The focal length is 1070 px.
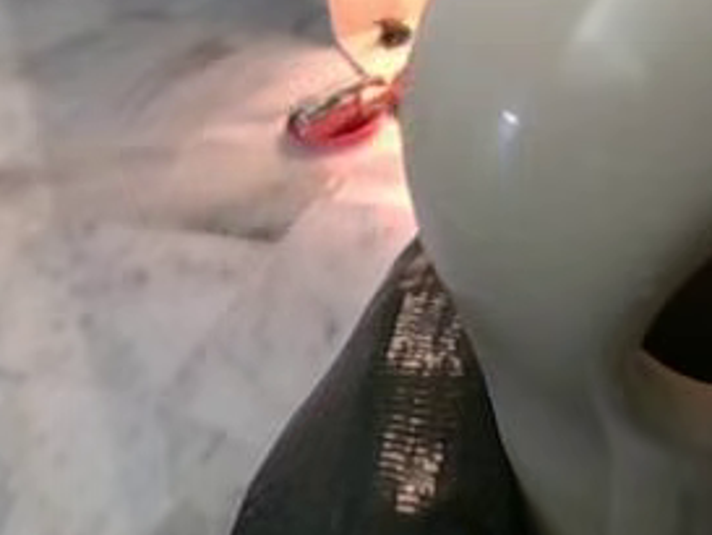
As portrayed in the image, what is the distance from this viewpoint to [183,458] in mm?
1250

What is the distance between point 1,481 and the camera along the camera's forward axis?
1283 mm

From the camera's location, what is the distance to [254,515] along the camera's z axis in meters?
0.07

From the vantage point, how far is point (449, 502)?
0.07 metres

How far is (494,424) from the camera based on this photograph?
0.07 m

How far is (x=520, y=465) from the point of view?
0.06 m
